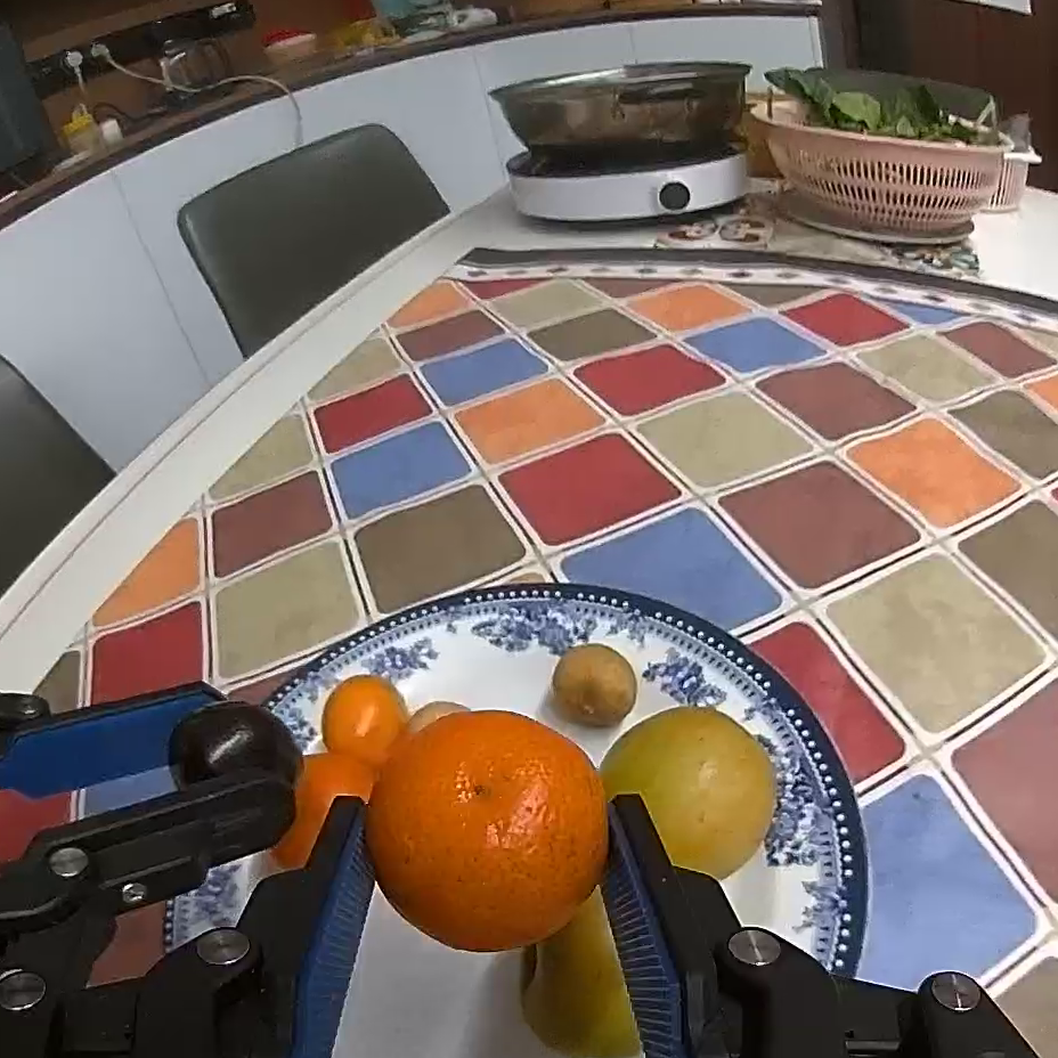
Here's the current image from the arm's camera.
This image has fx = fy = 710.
Using column numbers that increase to the right, is the column of the large orange at x=490, y=828 the smaller number compared with the dark purple fruit at x=234, y=742? no
Would a robot that believes the large orange at x=490, y=828 is further right than the dark purple fruit at x=234, y=742 in this view be mistaken? no
